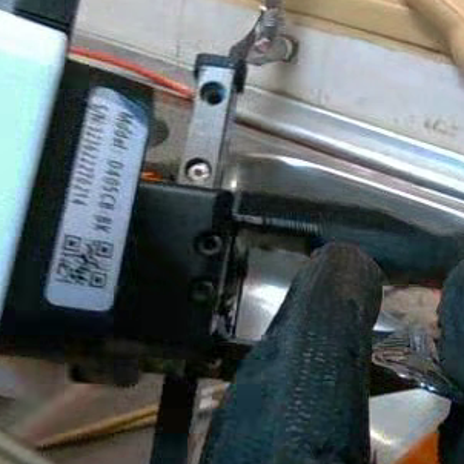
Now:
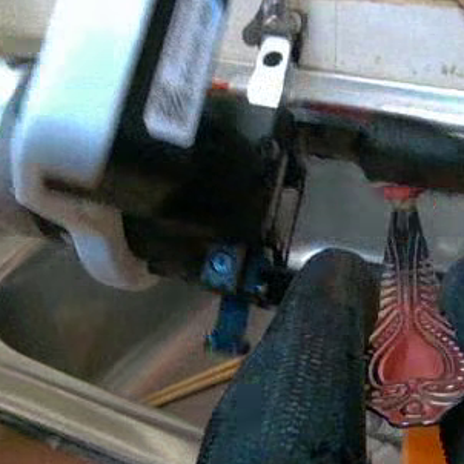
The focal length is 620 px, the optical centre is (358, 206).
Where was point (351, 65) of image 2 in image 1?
[334, 101]
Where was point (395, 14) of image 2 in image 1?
[388, 60]
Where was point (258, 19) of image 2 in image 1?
[249, 40]
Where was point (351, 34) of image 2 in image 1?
[339, 71]
